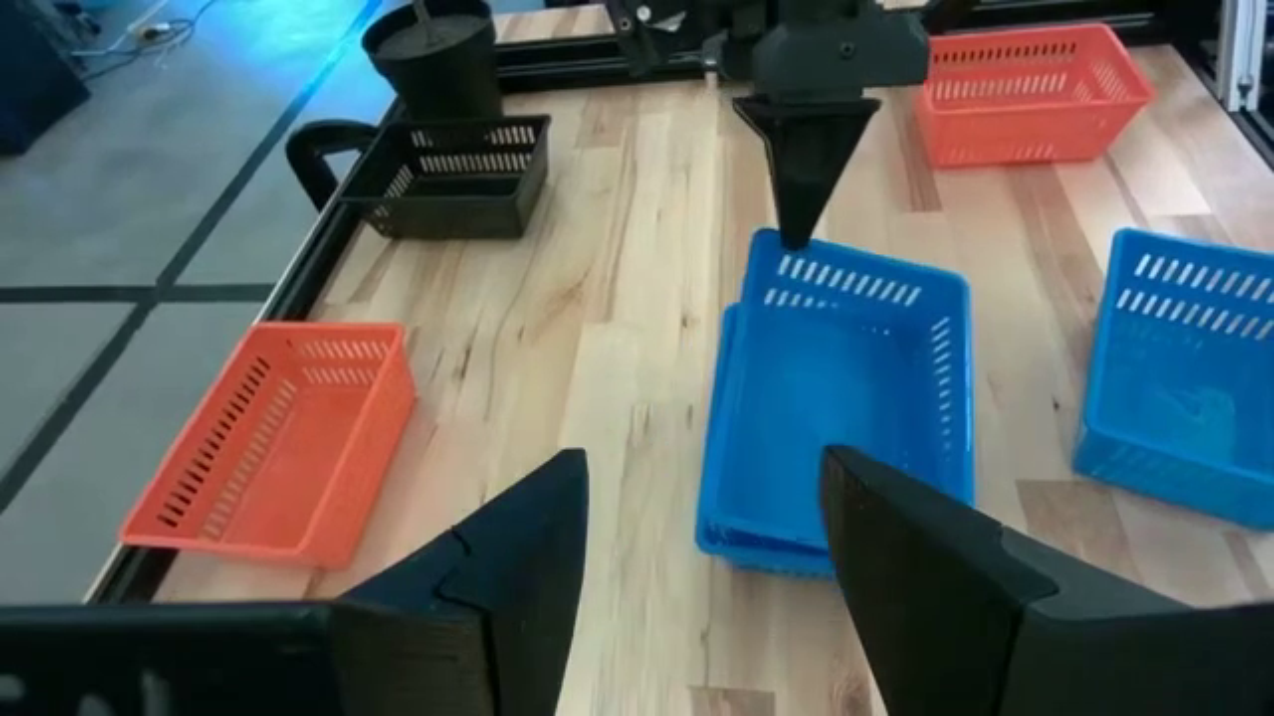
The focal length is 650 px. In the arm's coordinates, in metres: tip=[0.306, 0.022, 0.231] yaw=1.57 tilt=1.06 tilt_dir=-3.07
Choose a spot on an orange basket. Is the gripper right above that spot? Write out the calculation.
Orange basket: pixel (263, 488)
Spot straight below the gripper: below the picture
Gap right in the picture ≈ -0.282 m
Gap up in the picture ≈ 0.148 m
Picture right, in the arm's axes = (cos(yaw), sin(yaw)) = (cos(1.57), sin(1.57)) = (0.001, 1.000)
Picture up, in the arm's axes = (-sin(yaw), cos(yaw)) = (-1.000, 0.001)
Move = gap right × picture right + gap up × picture up = -0.282 × (0.001, 1.000) + 0.148 × (-1.000, 0.001) = (-0.148, -0.282) m
New position = tip + move = (0.306, 0.022) + (-0.148, -0.282) = (0.158, -0.260) m
Length of the move = √((-0.148)² + (-0.282)²) = 0.318 m
Lined up (within 0.02 m)? 0.318 ≥ 0.02, so no
